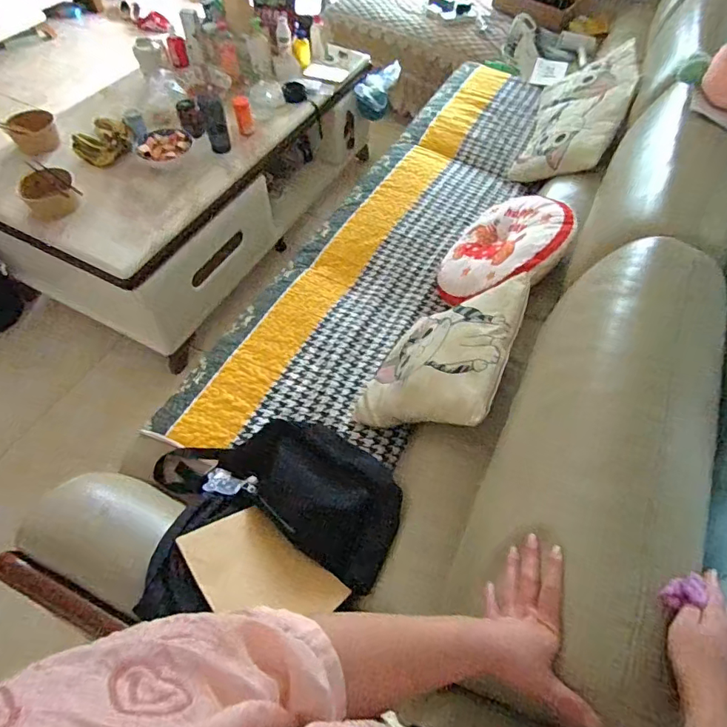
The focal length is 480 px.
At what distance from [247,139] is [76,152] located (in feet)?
1.527

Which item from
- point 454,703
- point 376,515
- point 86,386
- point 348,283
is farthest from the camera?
point 86,386

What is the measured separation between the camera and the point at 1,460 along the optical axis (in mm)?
1392

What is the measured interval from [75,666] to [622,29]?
2.107 meters

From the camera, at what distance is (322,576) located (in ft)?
2.743

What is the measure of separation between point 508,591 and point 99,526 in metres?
0.661

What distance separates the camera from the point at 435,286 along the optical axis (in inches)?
49.18

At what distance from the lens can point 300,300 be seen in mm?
1231

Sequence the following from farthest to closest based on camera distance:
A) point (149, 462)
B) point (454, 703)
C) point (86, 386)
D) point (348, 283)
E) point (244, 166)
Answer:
point (86, 386) → point (244, 166) → point (348, 283) → point (149, 462) → point (454, 703)

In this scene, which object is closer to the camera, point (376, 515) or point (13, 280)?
point (376, 515)

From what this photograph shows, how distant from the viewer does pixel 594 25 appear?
170.3 centimetres

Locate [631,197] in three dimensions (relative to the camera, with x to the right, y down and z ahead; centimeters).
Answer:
(51.3, -31.9, 87.8)

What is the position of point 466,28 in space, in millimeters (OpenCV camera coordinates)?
(399, -1304, 1756)

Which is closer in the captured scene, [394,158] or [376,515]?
[376,515]

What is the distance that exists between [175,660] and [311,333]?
0.929 m

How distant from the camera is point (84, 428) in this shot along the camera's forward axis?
154.6cm

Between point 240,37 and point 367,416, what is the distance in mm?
1276

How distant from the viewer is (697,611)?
470 millimetres

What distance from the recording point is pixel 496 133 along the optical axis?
4.951ft

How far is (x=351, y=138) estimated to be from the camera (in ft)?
5.597

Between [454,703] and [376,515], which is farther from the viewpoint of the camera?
[376,515]

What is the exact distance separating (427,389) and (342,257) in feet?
1.847

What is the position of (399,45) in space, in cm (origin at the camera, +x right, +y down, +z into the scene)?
(14.3, -126.4, 180.4)
